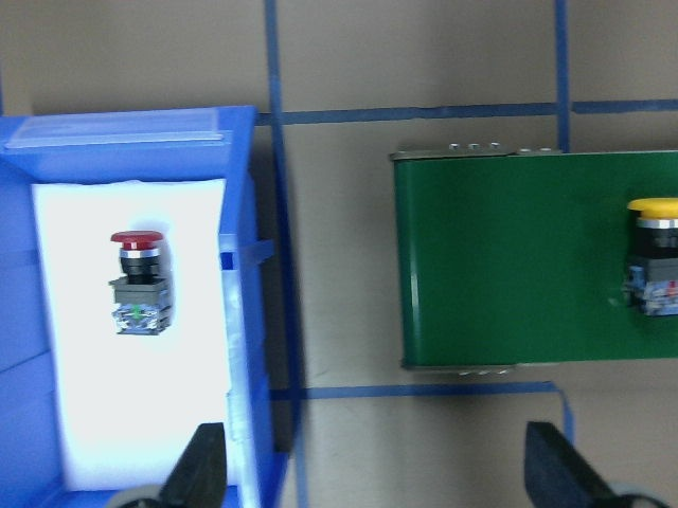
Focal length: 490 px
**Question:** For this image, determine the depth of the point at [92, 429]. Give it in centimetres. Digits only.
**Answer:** 41.0

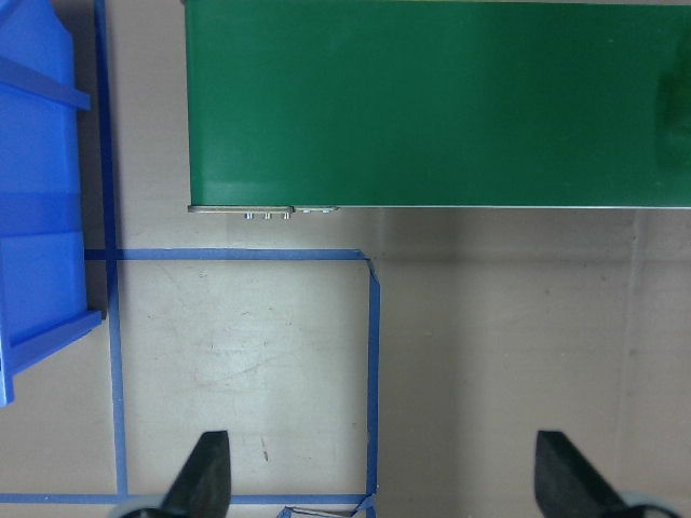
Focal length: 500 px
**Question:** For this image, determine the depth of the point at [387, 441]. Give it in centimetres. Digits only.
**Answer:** 48.2

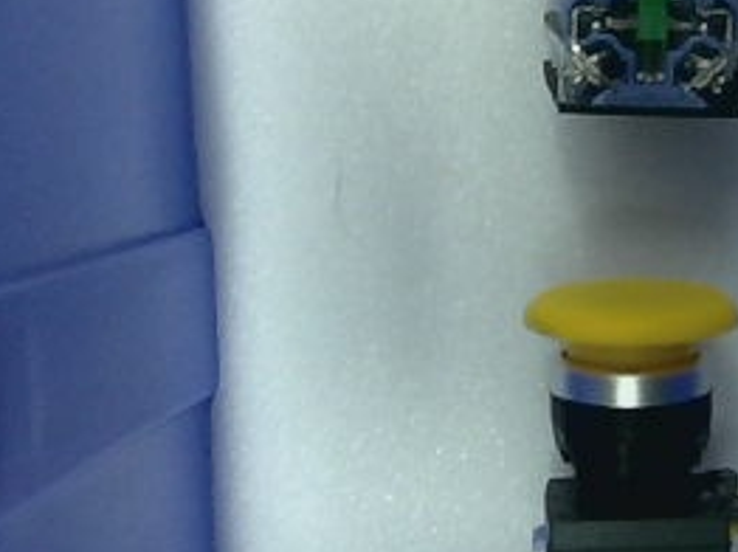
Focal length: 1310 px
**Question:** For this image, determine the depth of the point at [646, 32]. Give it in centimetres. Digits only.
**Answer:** 21.7

